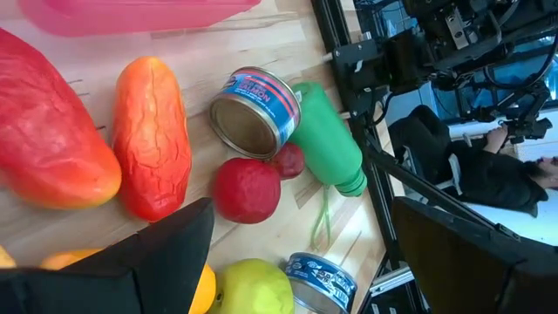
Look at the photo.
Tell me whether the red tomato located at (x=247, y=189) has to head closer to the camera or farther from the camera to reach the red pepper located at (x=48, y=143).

closer

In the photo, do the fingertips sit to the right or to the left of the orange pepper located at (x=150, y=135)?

right

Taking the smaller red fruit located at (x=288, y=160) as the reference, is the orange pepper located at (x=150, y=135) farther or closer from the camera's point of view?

closer

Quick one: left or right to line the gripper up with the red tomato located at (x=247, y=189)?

left

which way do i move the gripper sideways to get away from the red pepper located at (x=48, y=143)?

right

